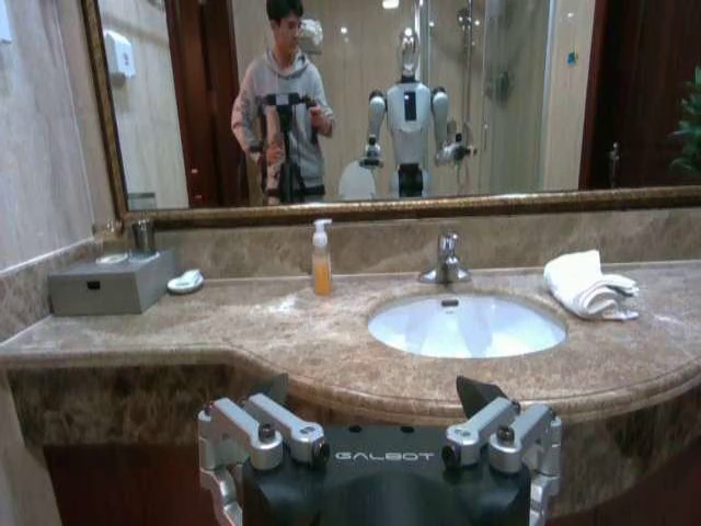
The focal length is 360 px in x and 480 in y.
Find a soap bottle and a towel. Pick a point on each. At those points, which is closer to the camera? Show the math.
Soap bottle: at (320, 241), depth ~ 82.9 cm
Towel: at (593, 295), depth ~ 67.8 cm
Comparison: 67.8 < 82.9
Closer: towel
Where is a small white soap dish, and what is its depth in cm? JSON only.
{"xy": [191, 279], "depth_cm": 89.9}
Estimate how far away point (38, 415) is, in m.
0.70
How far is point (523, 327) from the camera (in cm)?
68.9
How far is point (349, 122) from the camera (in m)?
2.89
